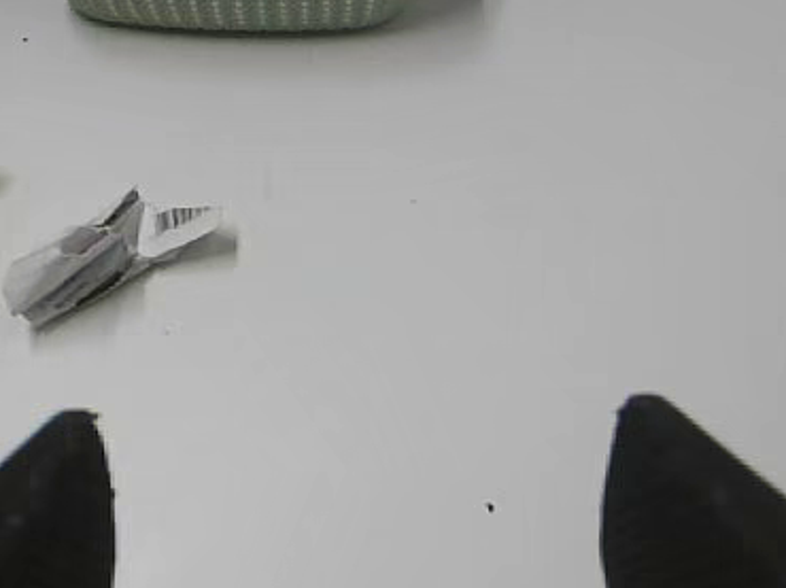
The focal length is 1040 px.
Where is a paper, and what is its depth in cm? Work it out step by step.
Position in the image: (96, 262)
Edges: (7, 301), (185, 206)
Size in pixels = sqrt((185 - 7)^2 + (301 - 206)^2) = 202 px
Real size: about 8.4 cm
Depth = focal length * real size / size in pixels = 1040 * 8.4 / 202 = 43.2 cm
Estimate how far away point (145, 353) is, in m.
0.399
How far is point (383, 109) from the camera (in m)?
0.483
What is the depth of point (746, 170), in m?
0.457
